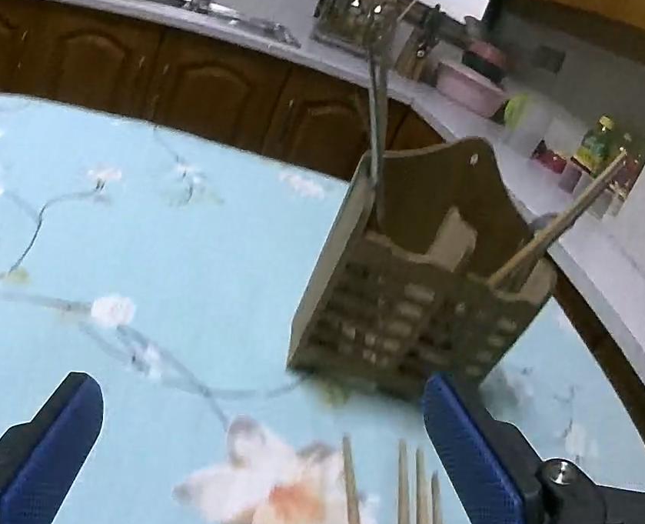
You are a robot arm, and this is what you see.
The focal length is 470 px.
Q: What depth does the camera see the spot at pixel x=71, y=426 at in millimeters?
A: approximately 88 millimetres
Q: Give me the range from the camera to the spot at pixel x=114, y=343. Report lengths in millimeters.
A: approximately 277 millimetres
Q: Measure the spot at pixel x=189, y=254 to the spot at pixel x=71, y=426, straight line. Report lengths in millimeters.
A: approximately 305 millimetres
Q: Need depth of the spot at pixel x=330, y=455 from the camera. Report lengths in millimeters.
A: approximately 280 millimetres
